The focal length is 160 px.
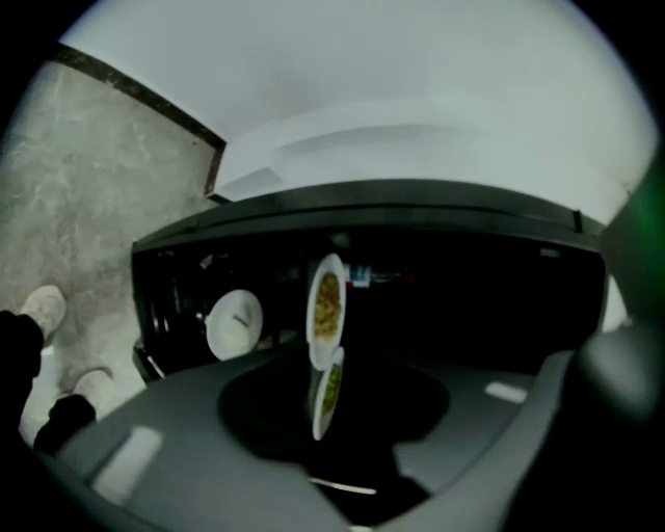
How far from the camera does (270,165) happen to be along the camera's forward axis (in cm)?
48.4

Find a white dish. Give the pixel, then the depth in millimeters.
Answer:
[234,324], 269 millimeters

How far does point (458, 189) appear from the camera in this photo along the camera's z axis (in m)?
0.08

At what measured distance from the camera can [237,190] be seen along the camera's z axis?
59.4 cm

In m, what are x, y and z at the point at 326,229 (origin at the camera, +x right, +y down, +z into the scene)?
(-0.004, -0.025, 0.104)

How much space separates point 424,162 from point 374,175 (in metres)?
0.17

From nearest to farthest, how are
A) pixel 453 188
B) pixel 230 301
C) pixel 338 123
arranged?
pixel 453 188, pixel 230 301, pixel 338 123

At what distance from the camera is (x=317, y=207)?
102 millimetres

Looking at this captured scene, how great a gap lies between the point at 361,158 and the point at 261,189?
0.42 m

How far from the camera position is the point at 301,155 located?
0.54 meters

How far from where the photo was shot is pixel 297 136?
464 millimetres

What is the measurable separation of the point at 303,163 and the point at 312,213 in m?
0.57

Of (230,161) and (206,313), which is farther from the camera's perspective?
(230,161)

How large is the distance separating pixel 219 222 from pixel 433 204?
0.576 ft

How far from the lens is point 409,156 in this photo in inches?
16.33

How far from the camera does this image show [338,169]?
19.32 inches

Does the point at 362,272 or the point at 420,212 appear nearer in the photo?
the point at 420,212

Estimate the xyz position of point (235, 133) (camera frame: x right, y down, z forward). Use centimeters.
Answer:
(-45.2, -61.5, 52.3)
